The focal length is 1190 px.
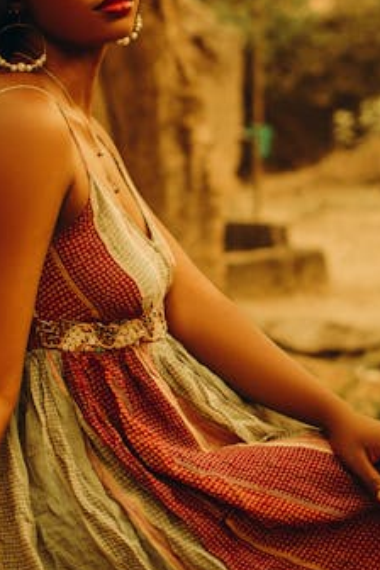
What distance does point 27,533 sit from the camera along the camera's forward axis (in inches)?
75.5

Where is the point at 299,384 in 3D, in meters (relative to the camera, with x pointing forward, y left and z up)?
(2.12, -0.19, -0.18)

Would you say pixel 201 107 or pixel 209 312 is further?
pixel 201 107

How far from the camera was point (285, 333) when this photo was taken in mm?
7343

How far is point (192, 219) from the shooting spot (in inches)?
211

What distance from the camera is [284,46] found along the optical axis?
1889 centimetres

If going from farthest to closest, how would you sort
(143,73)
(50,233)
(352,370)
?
1. (352,370)
2. (143,73)
3. (50,233)

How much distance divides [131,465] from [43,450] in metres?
0.15

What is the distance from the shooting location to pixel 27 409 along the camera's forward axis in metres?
2.00

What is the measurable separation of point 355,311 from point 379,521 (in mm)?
6929

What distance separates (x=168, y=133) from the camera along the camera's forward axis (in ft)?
17.0

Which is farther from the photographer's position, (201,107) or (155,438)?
(201,107)

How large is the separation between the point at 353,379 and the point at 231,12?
12321 mm

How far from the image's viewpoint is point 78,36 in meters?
2.04

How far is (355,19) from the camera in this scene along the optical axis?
1877 cm

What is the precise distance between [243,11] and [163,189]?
517 inches

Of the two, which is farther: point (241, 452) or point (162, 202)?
point (162, 202)

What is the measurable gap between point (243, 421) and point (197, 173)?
3290mm

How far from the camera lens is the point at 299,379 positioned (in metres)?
2.13

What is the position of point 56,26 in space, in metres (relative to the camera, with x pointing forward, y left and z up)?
(2.03, 0.23, 0.44)

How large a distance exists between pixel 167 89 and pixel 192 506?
340 centimetres

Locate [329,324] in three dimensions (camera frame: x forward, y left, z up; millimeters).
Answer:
(7523, -883, -252)

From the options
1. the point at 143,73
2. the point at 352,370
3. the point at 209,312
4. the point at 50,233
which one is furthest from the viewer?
the point at 352,370
